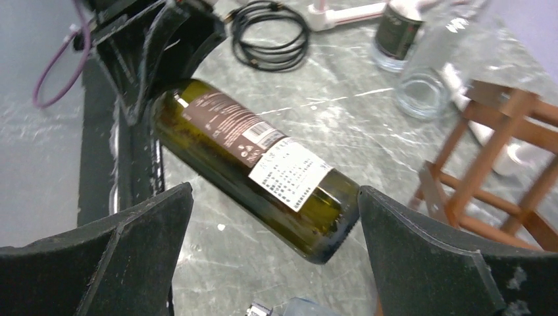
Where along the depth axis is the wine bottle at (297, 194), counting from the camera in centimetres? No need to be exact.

Approximately 20 centimetres

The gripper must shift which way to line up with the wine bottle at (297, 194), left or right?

Right

